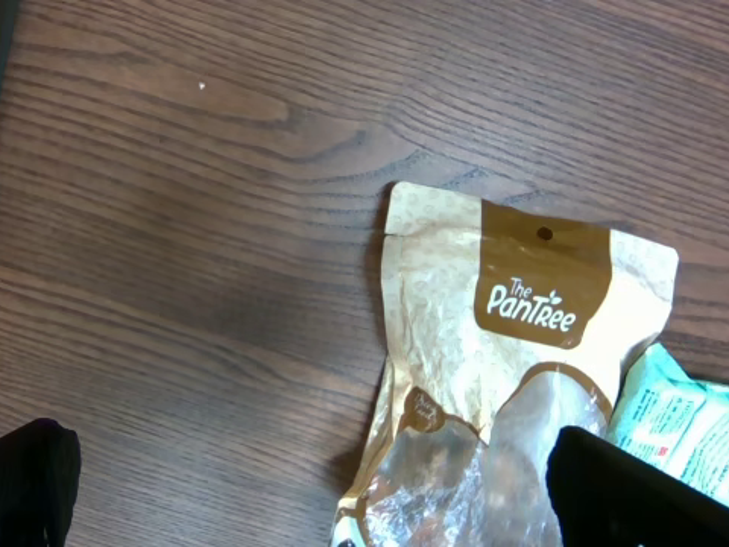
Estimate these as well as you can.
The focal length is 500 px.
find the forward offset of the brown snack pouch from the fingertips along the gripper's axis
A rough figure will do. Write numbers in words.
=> five inches
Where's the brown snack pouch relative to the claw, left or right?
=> right
